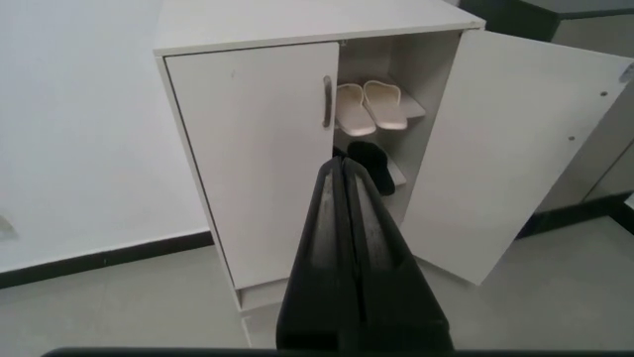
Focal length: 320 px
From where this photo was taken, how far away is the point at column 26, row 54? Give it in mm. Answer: Approximately 655 millimetres
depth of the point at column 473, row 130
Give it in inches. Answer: Approximately 26 inches
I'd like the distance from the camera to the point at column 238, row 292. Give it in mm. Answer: Approximately 1011 millimetres
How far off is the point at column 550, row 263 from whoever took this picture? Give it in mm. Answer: Approximately 1199 millimetres
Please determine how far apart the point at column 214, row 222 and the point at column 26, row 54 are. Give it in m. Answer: Approximately 0.51 metres
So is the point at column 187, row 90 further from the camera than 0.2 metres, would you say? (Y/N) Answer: Y
